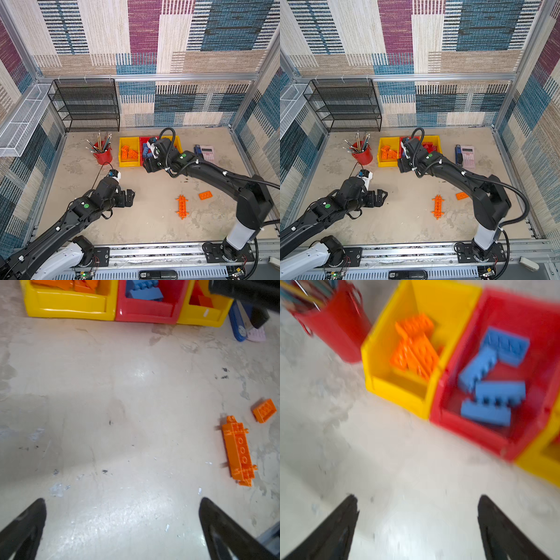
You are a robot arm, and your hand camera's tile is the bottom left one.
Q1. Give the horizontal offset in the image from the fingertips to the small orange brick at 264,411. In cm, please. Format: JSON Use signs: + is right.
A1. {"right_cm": 32.5}

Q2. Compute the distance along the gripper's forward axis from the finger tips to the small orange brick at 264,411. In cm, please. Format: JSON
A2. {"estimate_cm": 25.3}

